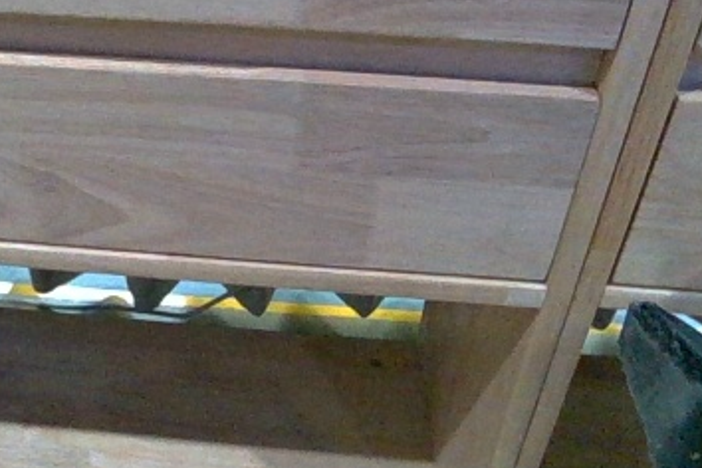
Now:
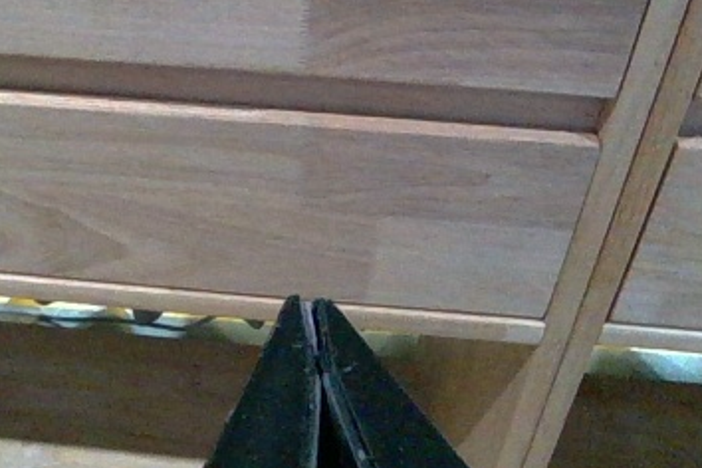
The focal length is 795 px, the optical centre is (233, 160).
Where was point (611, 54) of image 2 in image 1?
[610, 3]
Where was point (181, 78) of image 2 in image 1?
[177, 35]
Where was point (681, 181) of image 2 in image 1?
[682, 136]
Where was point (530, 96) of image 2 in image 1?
[529, 49]
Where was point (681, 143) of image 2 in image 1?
[681, 96]
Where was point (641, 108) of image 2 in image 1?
[641, 59]
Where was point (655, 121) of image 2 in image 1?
[655, 74]
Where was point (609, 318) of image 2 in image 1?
[611, 280]
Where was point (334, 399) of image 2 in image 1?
on the gripper
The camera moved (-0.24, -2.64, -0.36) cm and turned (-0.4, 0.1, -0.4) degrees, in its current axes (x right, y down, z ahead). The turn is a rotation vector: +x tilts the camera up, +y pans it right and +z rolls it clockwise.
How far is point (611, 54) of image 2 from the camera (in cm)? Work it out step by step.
Same point in image 1: (610, 3)
Lens distortion: small
With the camera's turn undone = (610, 3) rotated by (0.4, -0.1, 0.4) degrees = (610, 0)
Disparity in y = 0 - 54 = -54 px
Pixels from centre = 0 - 160 = -160 px
Depth = (focal length * move down - pixels from centre * move ahead) / disparity = (795 * (-2.64) - (-160) * (-0.36)) / (-54) = (-2098.8 - 57.6) / (-54) = -2156.4 / (-54) = 39.9 cm
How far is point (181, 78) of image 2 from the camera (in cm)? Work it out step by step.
Same point in image 1: (177, 35)
Lens distortion: small
With the camera's turn undone = (177, 35) rotated by (0.4, -0.1, 0.4) degrees = (176, 29)
Disparity in y = 29 - 78 = -49 px
Pixels from centre = 29 - 160 = -131 px
Depth = (focal length * move down - pixels from centre * move ahead) / disparity = (795 * (-2.64) - (-131) * (-0.36)) / (-49) = (-2098.8 - 47.16) / (-49) = -2145.96 / (-49) = 43.8 cm
